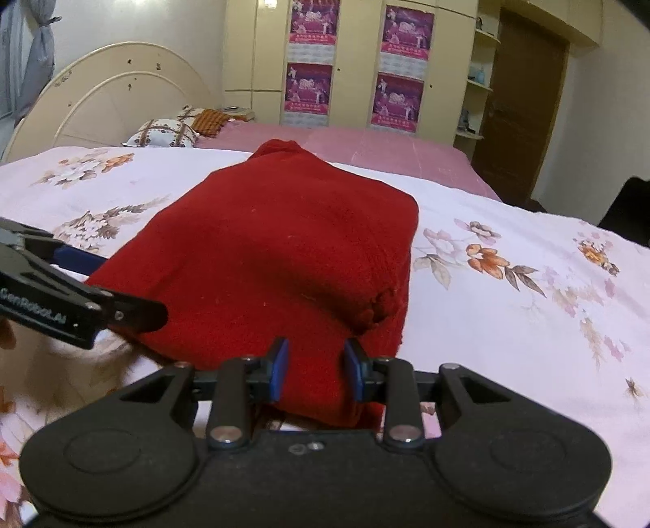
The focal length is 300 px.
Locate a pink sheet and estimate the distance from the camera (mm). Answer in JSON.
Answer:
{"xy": [365, 141], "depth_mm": 1434}

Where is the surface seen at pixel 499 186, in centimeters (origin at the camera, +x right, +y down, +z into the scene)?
(187.3, -96.1, 262.8)

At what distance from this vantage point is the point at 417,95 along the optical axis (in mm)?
1964

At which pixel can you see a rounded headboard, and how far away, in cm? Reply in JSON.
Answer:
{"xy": [109, 101], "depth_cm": 107.1}

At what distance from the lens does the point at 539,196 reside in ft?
8.314

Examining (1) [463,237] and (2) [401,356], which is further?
(1) [463,237]

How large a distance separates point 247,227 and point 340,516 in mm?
171

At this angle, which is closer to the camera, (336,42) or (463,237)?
(463,237)

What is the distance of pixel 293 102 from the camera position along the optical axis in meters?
2.183

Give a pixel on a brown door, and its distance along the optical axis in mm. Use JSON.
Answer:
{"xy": [523, 101], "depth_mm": 2020}

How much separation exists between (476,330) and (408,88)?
7.817 feet

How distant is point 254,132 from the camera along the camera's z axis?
171.2 centimetres

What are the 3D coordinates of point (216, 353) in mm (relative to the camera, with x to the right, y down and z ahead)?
(-47, 34, 131)

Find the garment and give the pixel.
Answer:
[284,243]

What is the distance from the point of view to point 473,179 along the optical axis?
1.192 metres

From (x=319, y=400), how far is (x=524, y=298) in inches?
8.69

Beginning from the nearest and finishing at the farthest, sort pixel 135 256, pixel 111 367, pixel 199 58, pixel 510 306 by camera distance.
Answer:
pixel 111 367 < pixel 135 256 < pixel 510 306 < pixel 199 58

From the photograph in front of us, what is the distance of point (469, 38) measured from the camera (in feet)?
5.041

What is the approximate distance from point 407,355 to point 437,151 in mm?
1627

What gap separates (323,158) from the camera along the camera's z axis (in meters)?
1.131

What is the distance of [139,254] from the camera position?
183 millimetres
